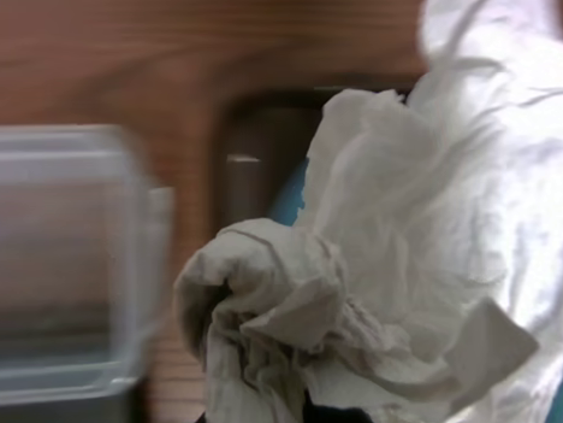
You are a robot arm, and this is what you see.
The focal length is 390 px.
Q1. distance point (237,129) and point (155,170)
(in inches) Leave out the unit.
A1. 2.7

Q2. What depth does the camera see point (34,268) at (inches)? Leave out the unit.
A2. 11.0

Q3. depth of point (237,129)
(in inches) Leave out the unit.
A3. 11.7

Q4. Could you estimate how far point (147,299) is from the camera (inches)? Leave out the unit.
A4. 11.0

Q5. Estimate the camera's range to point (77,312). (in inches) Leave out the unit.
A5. 10.9

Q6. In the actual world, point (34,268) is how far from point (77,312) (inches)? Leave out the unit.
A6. 1.8

